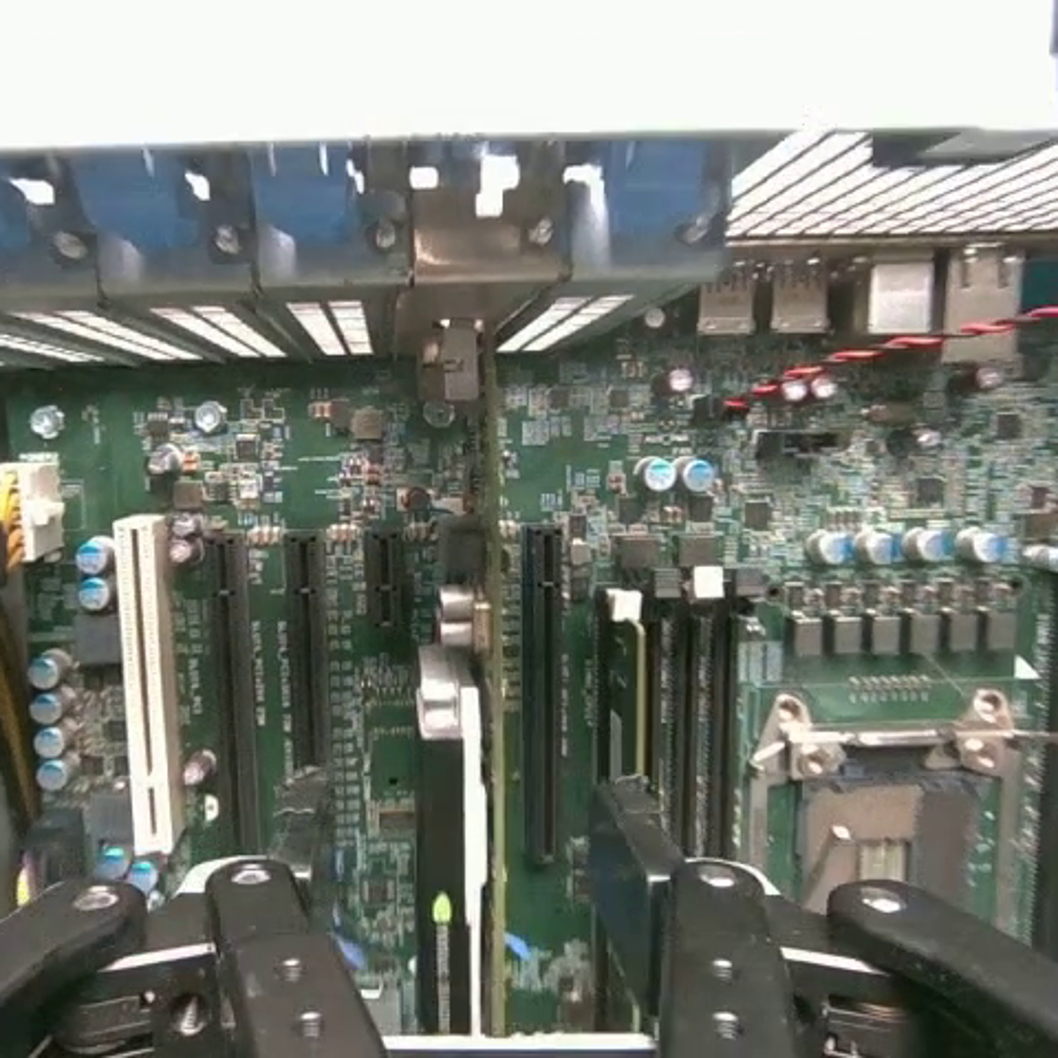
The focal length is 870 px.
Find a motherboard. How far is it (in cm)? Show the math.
Position in the image: (774, 607)
Edges: (35, 722), (1048, 638)
Apparent size = √((1048 − 35)² + (722 − 638)²) = 1016 px
Actual size ≈ 27.2 cm
Distance from the camera = focal length × actual size / apparent size = 870 × 27.2 / 1016 = 23.3 cm
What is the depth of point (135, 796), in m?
0.221
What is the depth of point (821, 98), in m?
0.073
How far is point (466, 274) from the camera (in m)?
0.113
